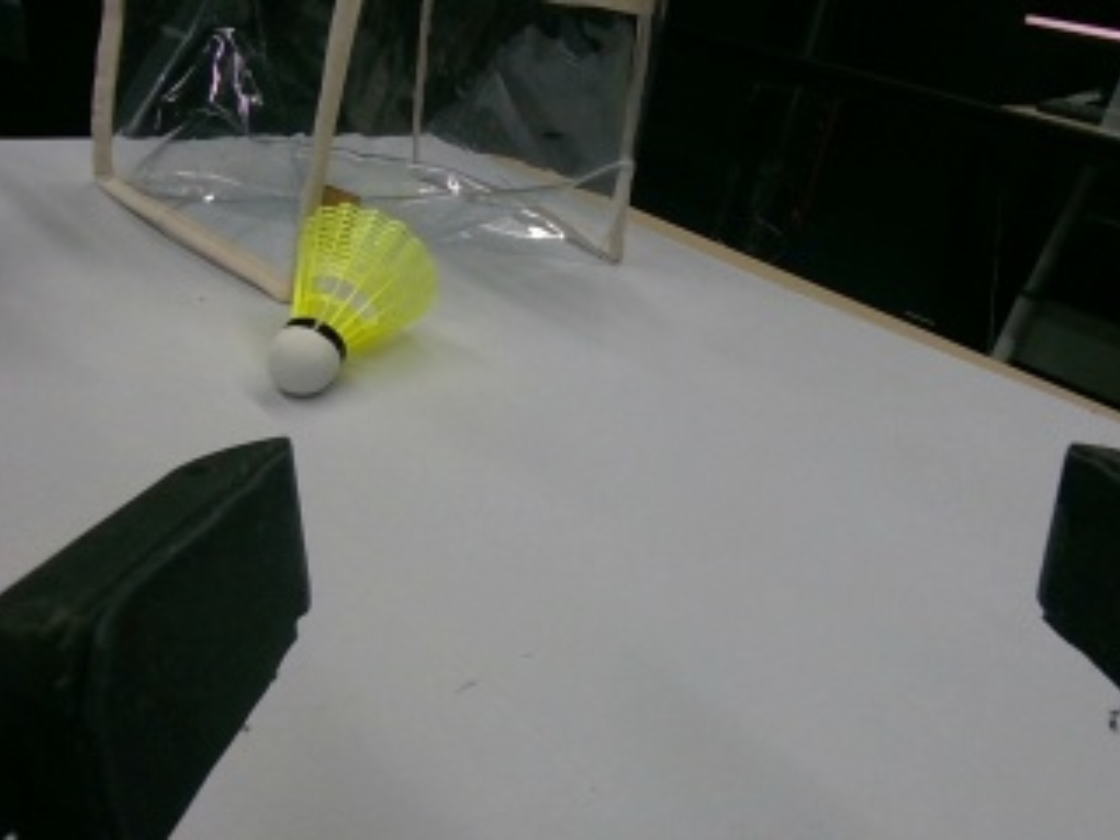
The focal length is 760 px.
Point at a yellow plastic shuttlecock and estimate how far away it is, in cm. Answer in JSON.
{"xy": [365, 267], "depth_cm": 31.4}
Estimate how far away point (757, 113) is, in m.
1.856
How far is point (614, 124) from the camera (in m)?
0.451
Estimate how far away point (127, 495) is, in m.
0.235
